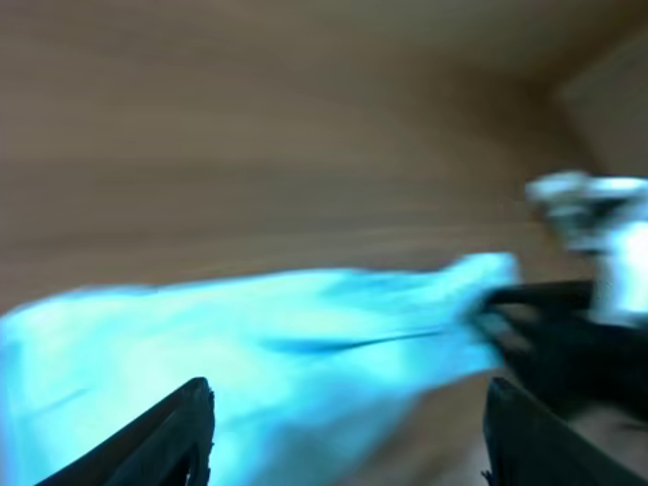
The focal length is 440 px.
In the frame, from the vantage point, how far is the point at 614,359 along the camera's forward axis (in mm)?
205

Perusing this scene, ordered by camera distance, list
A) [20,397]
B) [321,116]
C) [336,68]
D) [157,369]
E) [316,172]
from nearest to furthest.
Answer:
[20,397]
[157,369]
[316,172]
[321,116]
[336,68]

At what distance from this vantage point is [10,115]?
219 millimetres

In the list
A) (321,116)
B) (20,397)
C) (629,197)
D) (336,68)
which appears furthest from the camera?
(336,68)

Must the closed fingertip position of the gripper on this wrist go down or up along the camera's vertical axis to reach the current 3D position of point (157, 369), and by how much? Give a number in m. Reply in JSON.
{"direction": "down", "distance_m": 0.021}

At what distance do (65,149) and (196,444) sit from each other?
0.633 ft

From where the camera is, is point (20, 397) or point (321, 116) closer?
point (20, 397)

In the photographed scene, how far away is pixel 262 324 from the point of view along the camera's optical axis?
0.232 metres

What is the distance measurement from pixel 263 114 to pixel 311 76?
7.9 centimetres

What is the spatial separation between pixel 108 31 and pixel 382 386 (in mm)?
272

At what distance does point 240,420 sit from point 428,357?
0.431 ft

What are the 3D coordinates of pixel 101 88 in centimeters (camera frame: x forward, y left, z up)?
(25.4, 12.5, 8.7)

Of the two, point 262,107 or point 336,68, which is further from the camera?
point 336,68

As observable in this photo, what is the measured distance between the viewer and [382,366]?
0.258m

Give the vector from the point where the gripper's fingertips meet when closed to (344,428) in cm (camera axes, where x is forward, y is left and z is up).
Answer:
(13.1, -0.5, -6.2)

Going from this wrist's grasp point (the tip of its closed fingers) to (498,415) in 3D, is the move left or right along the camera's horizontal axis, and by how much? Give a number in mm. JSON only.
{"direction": "right", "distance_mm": 29}

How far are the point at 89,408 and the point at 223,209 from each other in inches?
4.73

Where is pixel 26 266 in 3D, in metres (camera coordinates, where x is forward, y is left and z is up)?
(0.190, 0.124, -0.010)

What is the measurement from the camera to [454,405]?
10.66 inches

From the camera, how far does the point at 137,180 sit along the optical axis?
0.237 meters

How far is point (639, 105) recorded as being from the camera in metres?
0.630

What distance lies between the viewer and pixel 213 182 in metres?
0.262

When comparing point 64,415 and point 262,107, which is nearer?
point 64,415

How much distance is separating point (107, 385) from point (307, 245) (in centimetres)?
13.3

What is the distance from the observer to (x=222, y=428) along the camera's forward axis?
0.196 meters

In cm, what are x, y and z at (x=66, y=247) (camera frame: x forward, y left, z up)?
(20.2, 11.4, -0.2)

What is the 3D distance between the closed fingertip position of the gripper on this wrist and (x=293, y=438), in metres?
0.131
